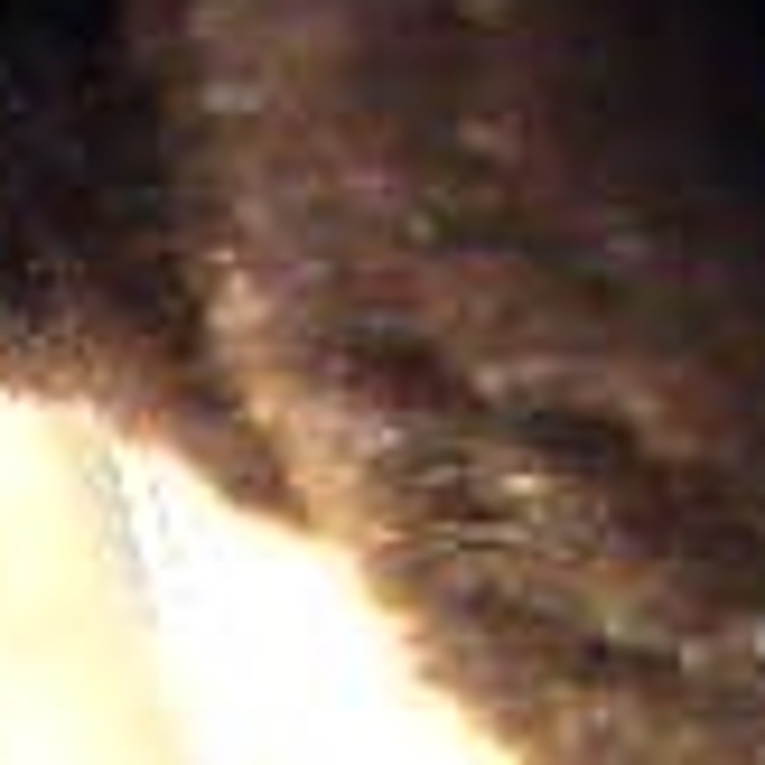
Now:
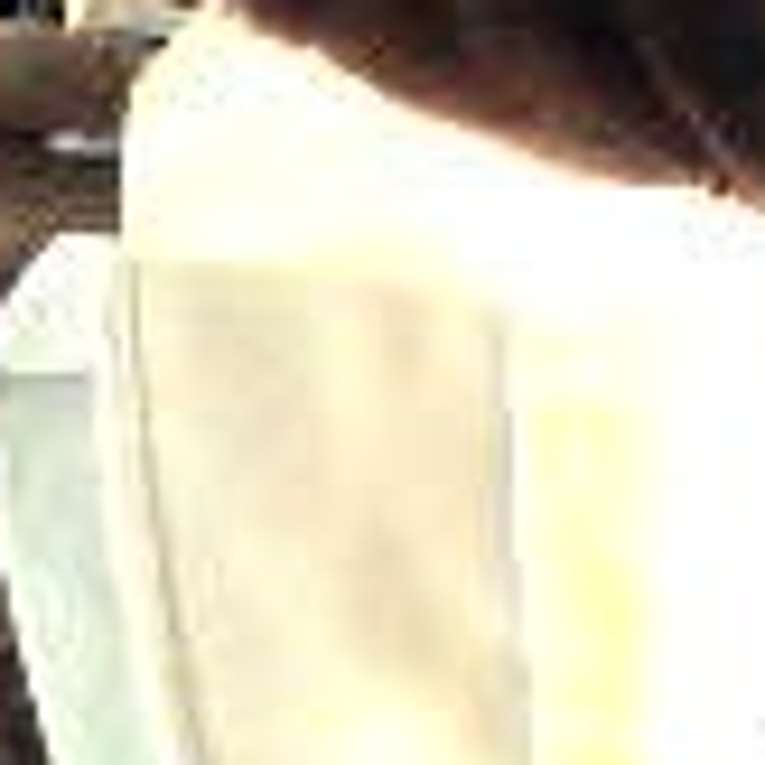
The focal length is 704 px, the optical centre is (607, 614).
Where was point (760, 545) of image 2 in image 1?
out of view
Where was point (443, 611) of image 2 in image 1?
out of view
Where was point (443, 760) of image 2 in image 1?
out of view
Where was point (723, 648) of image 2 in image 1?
out of view
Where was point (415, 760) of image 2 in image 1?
out of view
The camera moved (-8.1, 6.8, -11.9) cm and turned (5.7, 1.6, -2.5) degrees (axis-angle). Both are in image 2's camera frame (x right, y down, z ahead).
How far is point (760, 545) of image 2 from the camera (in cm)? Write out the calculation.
In image 1: out of view, so can't triangulate
Depth by eye ≈ 22.9 cm
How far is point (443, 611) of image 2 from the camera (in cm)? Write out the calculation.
In image 1: out of view, so can't triangulate
Depth by eye ≈ 24.9 cm
